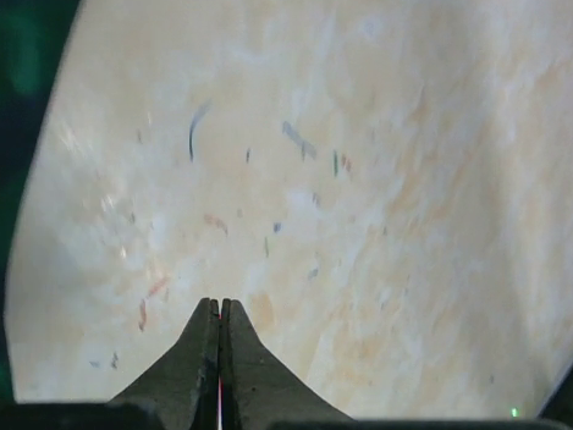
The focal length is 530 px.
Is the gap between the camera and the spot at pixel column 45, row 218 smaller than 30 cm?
yes

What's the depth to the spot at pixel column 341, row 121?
25.1 cm

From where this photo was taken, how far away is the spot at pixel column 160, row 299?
19.6 cm

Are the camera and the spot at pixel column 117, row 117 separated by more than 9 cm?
yes

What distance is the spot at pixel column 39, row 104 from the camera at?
15.7 cm

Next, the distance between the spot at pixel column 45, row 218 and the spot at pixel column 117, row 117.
4.2 cm

